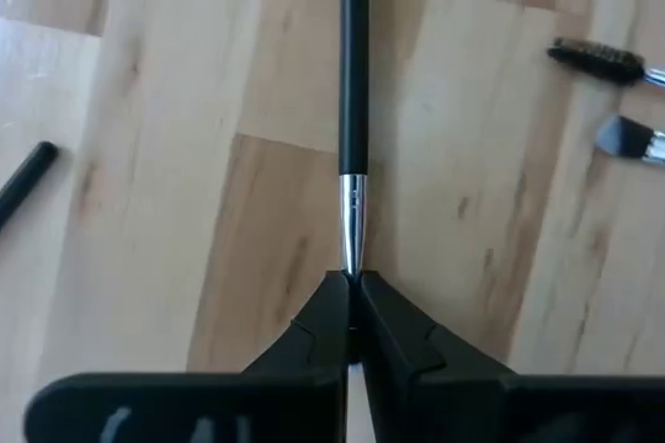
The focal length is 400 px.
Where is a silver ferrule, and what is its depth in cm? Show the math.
Pixel: (352, 182)
Endpoints: (353, 175), (353, 277)
Apparent size = 277 - 175 = 102 px
Actual size ≈ 2.5 cm
Distance = focal length * actual size / apparent size = 400 * 2.5 / 102 = 9.8 cm
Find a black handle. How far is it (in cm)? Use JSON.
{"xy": [352, 124], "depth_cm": 9.4}
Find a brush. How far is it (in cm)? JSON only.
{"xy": [610, 63], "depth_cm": 9.0}
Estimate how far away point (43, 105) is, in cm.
10.1
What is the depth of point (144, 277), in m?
0.103
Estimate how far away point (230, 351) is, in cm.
10.3
